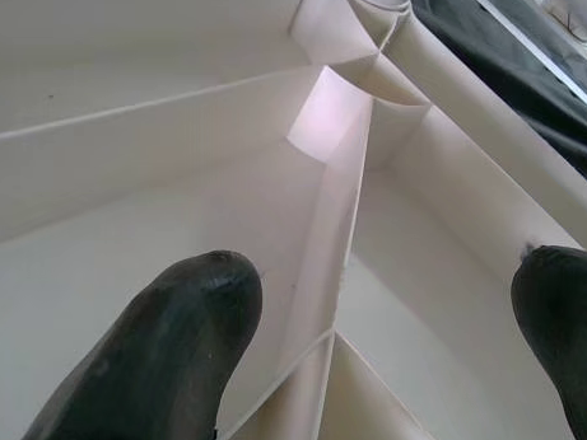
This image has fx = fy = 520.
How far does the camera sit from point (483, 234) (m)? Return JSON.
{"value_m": 0.277}
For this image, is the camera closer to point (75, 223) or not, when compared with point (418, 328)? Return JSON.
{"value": true}
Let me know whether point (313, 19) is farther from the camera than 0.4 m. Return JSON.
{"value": false}
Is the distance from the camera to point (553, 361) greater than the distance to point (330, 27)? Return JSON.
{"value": false}
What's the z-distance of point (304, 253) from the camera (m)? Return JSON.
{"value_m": 0.211}
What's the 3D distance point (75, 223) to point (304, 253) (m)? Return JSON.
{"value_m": 0.084}
